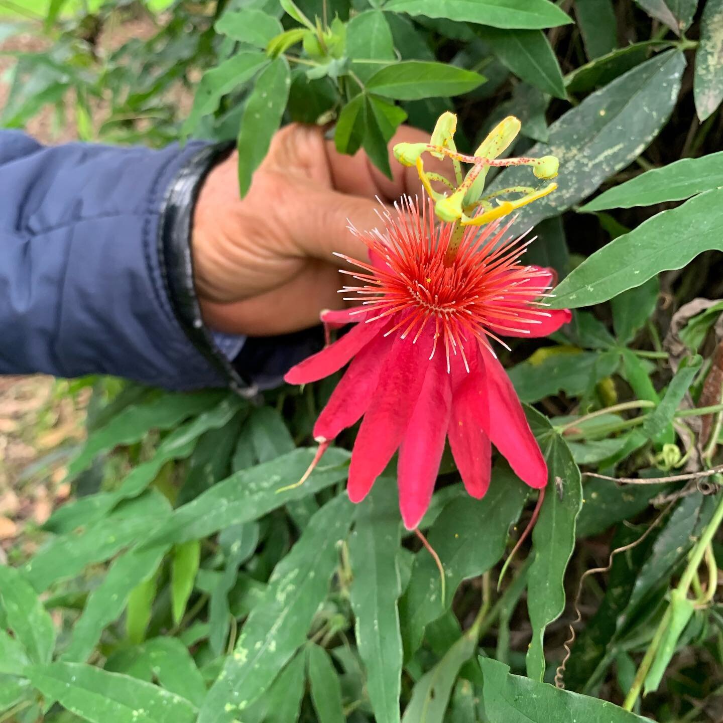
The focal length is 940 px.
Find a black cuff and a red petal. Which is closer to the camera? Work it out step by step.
Black cuff: pixel (184, 259), depth ≈ 50.5 cm
Red petal: pixel (425, 444), depth ≈ 34.6 cm
Comparison: 34.6 < 50.5
Closer: red petal
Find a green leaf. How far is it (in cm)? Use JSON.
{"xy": [551, 538], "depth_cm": 35.8}
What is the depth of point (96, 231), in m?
0.519
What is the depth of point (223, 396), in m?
0.588
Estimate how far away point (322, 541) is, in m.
0.436
